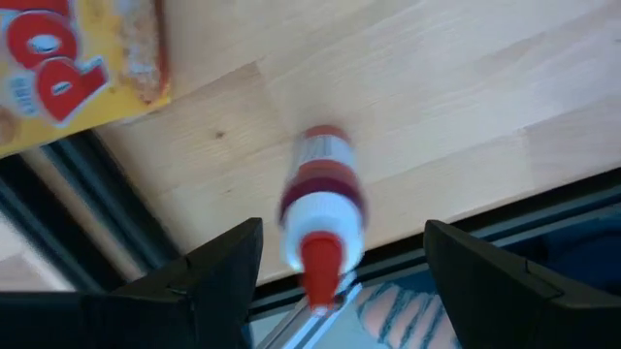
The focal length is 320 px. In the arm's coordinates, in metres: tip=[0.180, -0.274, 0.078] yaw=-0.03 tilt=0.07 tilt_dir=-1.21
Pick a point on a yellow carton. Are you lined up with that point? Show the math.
Yellow carton: at (67, 58)
Going straight down, the gripper lands at: (342, 232)
Gap right in the image ≈ -0.093 m
Gap up in the image ≈ 0.057 m
Image right, in the arm's axes = (cos(yaw), sin(yaw)) = (cos(-0.03), sin(-0.03)) = (1.000, -0.030)
Image up, in the arm's axes = (-sin(yaw), cos(yaw)) = (0.030, 1.000)
Move = gap right · image right + gap up · image up = -0.093 · (1.000, -0.030) + 0.057 · (0.030, 1.000) = (-0.091, 0.060) m
New position = tip + move = (0.180, -0.274) + (-0.091, 0.060) = (0.089, -0.214) m
Length of the move = √((-0.091)² + 0.060²) = 0.109 m
Lined up (within 0.02 m)? 0.109 ≥ 0.02, so no
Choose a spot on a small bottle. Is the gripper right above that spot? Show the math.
Small bottle: at (320, 198)
Going straight down, the gripper lands at: (342, 232)
Gap right in the image ≈ -0.007 m
Gap up in the image ≈ 0.016 m
Image right, in the arm's axes = (cos(yaw), sin(yaw)) = (cos(-0.03), sin(-0.03)) = (1.000, -0.030)
Image up, in the arm's axes = (-sin(yaw), cos(yaw)) = (0.030, 1.000)
Move = gap right · image right + gap up · image up = -0.007 · (1.000, -0.030) + 0.016 · (0.030, 1.000) = (-0.007, 0.016) m
New position = tip + move = (0.180, -0.274) + (-0.007, 0.016) = (0.173, -0.258) m
Length of the move = √((-0.007)² + 0.016²) = 0.017 m
Lined up (within 0.02 m)? 0.017 < 0.02, so yes
